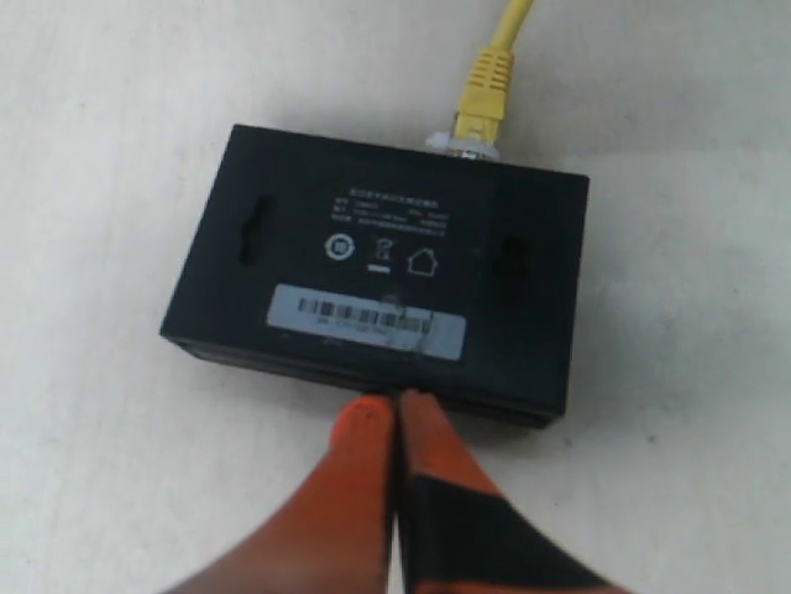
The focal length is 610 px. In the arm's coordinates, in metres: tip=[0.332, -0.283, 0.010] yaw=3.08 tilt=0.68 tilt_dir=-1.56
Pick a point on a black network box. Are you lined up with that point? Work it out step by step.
Black network box: at (384, 265)
Spot straight below the gripper: (405, 437)
Error right in the picture ~ -0.003 m
Error up in the picture ~ 0.033 m
Picture right, in the arm's axes = (cos(yaw), sin(yaw)) = (cos(3.08), sin(3.08)) = (-0.998, 0.062)
Picture up, in the arm's axes = (-sin(yaw), cos(yaw)) = (-0.062, -0.998)
Move = error right * picture right + error up * picture up = -0.003 * (-0.998, 0.062) + 0.033 * (-0.062, -0.998) = (0.001, -0.033) m
Target = tip + move = (0.332, -0.283) + (0.001, -0.033) = (0.333, -0.316) m
Distance to move = sqrt(0.001**2 + (-0.033)**2) = 0.033 m
Lined up (within 0.02 m)? 0.033 >= 0.02, so no
